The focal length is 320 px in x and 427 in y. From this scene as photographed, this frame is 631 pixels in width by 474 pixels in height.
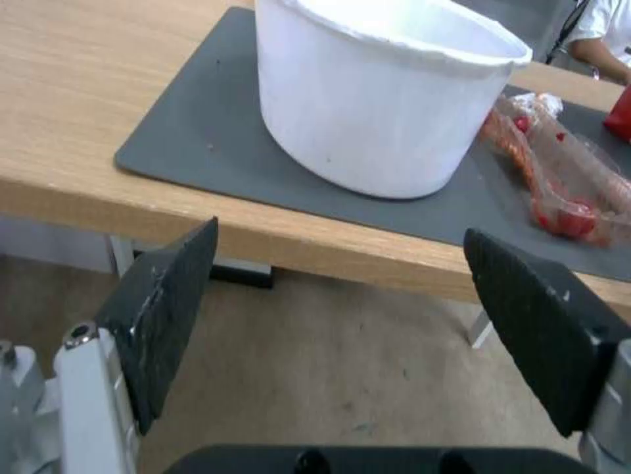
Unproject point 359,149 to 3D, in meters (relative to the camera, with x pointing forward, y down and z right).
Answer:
(0.226, -0.048, 0.032)

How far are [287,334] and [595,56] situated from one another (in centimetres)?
195.9

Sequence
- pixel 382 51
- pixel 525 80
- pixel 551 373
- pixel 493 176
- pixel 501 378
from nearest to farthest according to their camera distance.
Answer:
pixel 551 373 < pixel 382 51 < pixel 493 176 < pixel 525 80 < pixel 501 378

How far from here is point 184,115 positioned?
0.275m

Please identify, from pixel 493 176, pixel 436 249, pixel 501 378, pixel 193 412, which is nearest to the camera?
pixel 436 249

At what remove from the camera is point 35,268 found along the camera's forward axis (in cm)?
102.6

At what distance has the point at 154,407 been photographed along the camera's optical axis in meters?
0.084

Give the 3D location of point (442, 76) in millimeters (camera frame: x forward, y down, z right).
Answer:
(192, -74, 77)

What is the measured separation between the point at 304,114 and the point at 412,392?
3.085 ft

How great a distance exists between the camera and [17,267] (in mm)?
1016

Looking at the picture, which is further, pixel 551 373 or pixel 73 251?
pixel 73 251

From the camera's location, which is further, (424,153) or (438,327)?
(438,327)

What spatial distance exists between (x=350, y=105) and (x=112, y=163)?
0.169 metres

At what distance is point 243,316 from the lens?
1075mm

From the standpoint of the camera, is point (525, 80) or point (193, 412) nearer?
point (525, 80)

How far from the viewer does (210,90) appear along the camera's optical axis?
12.18 inches

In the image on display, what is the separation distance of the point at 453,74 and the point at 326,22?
0.080m

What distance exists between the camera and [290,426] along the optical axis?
0.869m

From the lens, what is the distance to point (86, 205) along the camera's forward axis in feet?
0.698

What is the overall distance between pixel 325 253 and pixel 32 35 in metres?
0.338

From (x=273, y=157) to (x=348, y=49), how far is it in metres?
0.100

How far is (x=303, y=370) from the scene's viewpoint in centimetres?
98.0

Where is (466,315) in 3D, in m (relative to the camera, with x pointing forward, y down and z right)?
(1.283, 0.228, 0.611)
